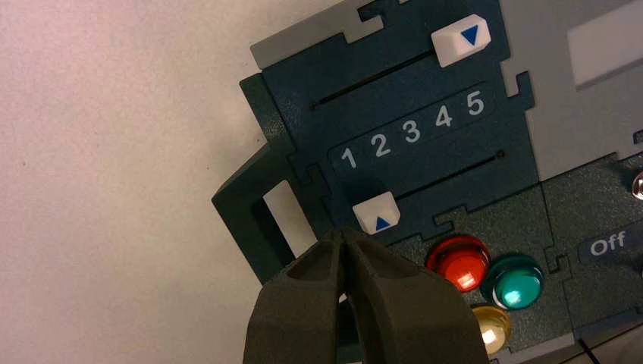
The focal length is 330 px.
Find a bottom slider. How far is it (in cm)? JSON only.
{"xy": [377, 213], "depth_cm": 14.5}
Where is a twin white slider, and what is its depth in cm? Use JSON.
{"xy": [460, 39], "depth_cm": 12.0}
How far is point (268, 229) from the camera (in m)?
0.167
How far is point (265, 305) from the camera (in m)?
0.075
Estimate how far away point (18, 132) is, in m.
0.225
